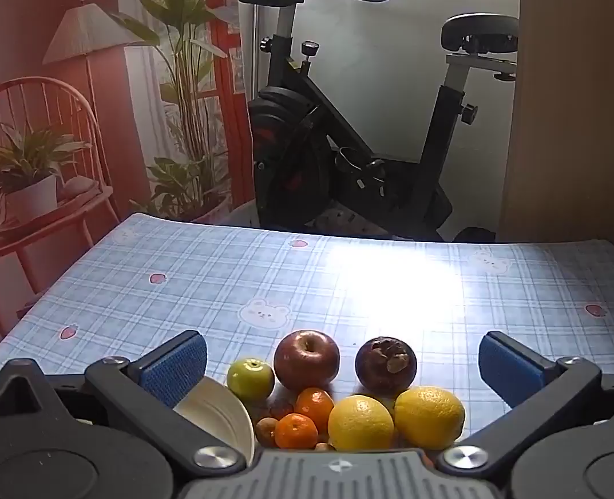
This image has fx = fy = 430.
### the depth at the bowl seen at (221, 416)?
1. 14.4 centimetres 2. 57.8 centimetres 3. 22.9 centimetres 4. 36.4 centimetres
4

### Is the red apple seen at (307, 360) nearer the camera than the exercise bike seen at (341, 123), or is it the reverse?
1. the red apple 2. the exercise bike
1

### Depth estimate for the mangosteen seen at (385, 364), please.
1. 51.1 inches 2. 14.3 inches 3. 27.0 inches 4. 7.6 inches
2

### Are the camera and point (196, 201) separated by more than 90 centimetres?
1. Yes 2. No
1

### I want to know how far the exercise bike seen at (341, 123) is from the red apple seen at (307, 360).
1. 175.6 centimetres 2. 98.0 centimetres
2

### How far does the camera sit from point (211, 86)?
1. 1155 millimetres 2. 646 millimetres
1

